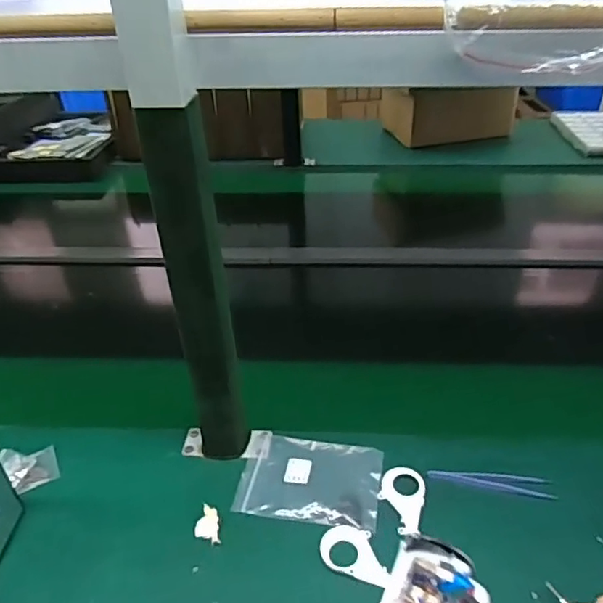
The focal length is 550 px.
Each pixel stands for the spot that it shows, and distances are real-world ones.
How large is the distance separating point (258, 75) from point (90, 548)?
47.9 cm

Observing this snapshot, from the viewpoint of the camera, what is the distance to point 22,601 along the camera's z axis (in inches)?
20.16

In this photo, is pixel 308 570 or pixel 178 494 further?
pixel 178 494

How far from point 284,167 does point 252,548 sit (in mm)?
1072

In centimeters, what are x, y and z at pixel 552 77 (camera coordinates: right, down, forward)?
(18.6, -16.6, 39.6)

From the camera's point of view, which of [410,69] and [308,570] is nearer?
[410,69]

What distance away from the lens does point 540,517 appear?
2.085 ft

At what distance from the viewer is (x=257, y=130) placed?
1.446m

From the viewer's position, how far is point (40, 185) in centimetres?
191.7

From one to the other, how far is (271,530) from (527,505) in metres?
0.319

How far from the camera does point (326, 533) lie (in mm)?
550

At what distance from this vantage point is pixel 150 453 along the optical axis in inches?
25.62

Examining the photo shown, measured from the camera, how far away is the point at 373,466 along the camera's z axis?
2.014ft

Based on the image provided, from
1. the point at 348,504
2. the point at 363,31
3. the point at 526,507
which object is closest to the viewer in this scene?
the point at 363,31

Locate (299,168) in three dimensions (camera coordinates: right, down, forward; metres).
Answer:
(-0.004, -0.349, 1.429)

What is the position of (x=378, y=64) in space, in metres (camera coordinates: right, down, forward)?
(0.061, -0.186, 0.424)

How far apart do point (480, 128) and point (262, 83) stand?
1.255 metres

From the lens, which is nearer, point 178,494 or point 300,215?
point 178,494

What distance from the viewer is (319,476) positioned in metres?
0.607

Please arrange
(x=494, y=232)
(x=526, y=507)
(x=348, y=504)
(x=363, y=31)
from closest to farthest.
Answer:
1. (x=363, y=31)
2. (x=348, y=504)
3. (x=526, y=507)
4. (x=494, y=232)

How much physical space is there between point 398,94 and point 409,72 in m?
1.132

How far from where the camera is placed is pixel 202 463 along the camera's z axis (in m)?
0.635

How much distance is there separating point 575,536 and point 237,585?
0.370 m
